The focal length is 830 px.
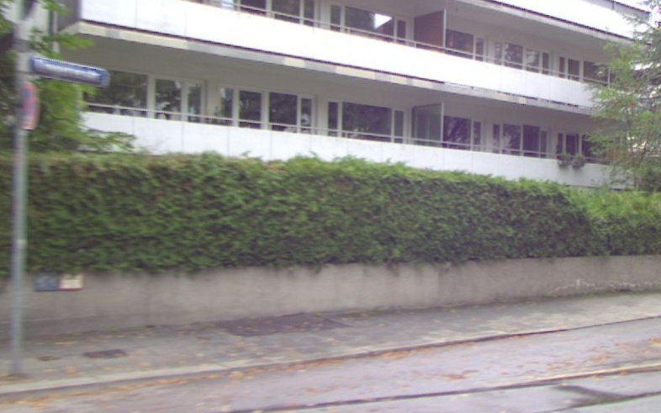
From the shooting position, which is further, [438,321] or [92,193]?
[438,321]

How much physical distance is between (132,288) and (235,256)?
1380mm

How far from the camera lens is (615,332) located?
10.9m

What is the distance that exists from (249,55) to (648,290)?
11.0m

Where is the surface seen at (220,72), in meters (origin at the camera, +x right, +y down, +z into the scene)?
(-2.82, -3.34, 22.19)

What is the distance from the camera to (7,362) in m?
8.36

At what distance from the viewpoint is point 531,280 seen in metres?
14.6

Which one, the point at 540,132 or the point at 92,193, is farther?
the point at 540,132

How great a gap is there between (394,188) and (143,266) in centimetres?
403

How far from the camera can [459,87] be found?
82.5ft

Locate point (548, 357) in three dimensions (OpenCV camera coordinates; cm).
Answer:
(246, 164, 917)

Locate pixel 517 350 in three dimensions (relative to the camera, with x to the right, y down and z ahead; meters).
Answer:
(2.18, 1.62, 9.54)

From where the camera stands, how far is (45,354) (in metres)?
8.73

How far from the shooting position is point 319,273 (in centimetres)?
1196

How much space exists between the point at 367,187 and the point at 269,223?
1.72 m

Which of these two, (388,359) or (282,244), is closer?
(388,359)

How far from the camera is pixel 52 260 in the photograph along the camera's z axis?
9733mm

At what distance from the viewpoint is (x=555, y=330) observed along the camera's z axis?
36.1 feet

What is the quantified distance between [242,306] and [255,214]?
3.92ft

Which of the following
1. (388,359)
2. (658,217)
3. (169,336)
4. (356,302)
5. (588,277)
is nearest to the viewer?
(388,359)

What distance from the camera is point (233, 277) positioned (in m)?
11.2

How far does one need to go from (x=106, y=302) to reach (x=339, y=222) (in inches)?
136

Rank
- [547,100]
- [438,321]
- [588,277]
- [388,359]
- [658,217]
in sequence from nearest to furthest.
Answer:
[388,359], [438,321], [588,277], [658,217], [547,100]
